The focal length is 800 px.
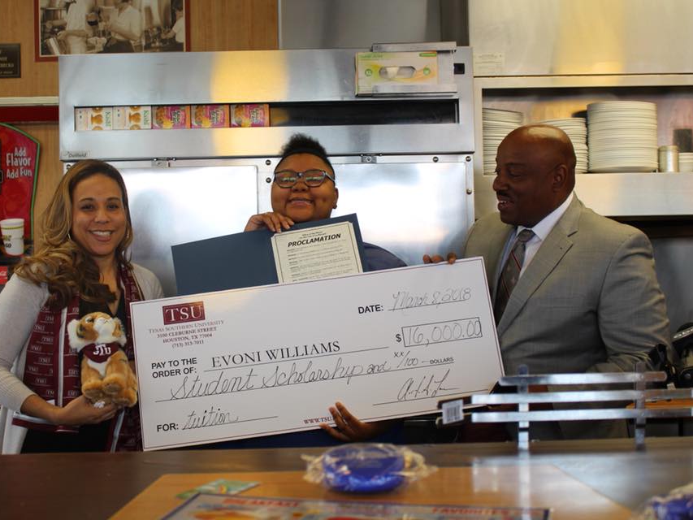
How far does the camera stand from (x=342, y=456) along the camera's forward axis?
124 centimetres

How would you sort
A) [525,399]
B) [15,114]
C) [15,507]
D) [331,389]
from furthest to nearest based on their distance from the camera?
[15,114]
[331,389]
[525,399]
[15,507]

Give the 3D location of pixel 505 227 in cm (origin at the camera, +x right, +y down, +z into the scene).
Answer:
(55, -11, 276)

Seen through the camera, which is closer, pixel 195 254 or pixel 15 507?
pixel 15 507

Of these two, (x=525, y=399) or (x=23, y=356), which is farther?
(x=23, y=356)

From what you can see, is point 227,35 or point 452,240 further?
point 227,35

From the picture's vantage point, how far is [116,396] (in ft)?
6.16

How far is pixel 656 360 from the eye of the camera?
6.85 ft

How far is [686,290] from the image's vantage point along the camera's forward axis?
3.85 m

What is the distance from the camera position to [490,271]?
2665mm

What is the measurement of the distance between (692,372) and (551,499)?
1984 mm

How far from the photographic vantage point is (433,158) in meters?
3.19

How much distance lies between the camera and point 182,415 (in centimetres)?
194

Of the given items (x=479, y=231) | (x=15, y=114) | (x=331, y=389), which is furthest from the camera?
(x=15, y=114)

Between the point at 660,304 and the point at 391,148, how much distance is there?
127cm

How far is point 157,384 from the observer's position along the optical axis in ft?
6.40

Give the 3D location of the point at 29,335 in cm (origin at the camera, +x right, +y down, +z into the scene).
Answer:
(-82, 20, 207)

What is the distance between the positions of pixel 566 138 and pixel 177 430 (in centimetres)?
156

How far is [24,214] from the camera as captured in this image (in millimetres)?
3871

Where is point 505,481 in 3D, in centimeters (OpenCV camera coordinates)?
(25, 35, 127)

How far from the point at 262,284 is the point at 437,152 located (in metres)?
1.25

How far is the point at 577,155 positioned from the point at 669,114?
2.13 feet

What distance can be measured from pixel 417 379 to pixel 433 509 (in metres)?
0.93
